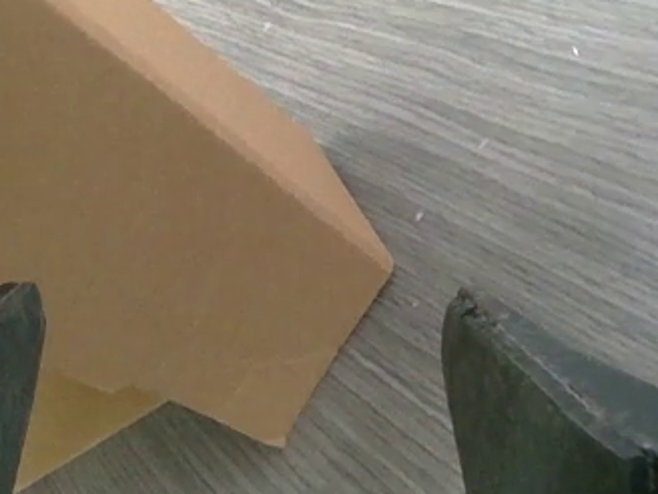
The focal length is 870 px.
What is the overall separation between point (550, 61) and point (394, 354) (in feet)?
0.311

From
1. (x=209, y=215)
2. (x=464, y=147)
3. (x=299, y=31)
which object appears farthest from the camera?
(x=299, y=31)

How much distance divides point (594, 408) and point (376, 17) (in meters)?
0.234

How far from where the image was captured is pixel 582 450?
3.56 inches

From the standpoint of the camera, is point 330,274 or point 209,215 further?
point 330,274

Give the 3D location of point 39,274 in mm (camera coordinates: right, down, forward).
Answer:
(-61, 6, 180)

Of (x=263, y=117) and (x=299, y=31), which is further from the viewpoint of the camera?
(x=299, y=31)

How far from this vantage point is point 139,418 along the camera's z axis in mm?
275

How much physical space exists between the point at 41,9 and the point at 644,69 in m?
0.155

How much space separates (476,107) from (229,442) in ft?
0.397

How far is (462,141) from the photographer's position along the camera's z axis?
25.5 cm

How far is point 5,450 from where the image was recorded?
128 millimetres

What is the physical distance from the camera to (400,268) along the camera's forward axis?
24.6cm

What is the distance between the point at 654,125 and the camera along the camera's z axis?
221 millimetres

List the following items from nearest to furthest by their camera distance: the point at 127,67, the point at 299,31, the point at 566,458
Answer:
the point at 566,458, the point at 127,67, the point at 299,31

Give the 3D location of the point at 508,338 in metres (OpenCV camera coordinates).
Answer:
(0.023, 0.012, 0.118)

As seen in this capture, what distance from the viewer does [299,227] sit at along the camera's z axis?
0.215 metres

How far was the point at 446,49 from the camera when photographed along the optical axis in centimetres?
27.7

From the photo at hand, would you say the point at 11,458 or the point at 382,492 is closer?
the point at 11,458

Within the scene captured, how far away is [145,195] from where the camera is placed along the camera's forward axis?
18.5 centimetres

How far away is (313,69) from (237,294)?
0.126 metres

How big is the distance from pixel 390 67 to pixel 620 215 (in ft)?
0.335

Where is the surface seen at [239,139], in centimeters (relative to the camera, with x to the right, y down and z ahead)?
(-2.0, -2.4, 19.5)
